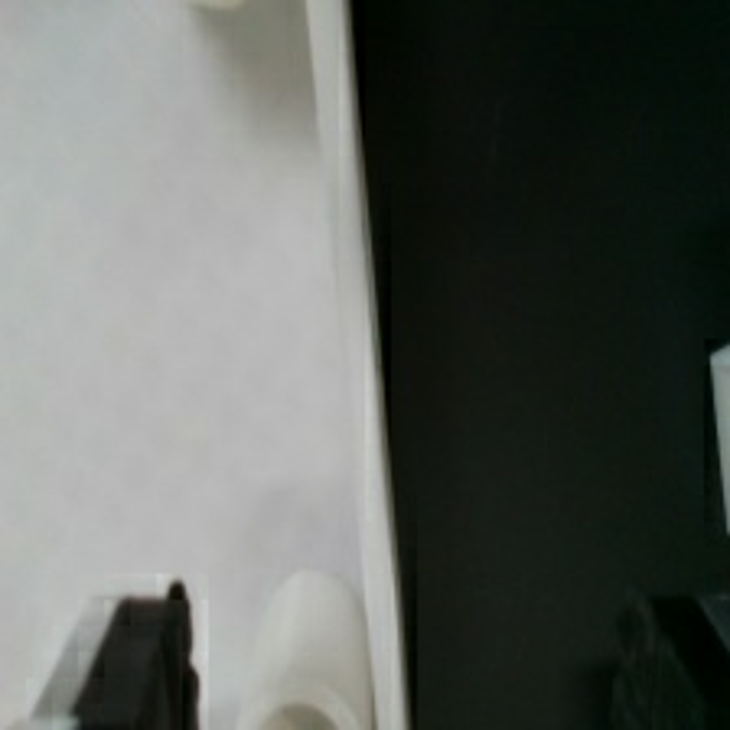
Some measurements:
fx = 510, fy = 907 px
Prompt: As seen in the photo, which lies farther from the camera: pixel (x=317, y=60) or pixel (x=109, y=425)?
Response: pixel (x=109, y=425)

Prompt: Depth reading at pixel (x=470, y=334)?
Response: 13.3 cm

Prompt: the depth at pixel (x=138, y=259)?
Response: 13.0 cm

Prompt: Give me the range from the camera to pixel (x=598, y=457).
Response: 13.9 cm

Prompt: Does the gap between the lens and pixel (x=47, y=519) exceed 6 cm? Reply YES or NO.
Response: YES

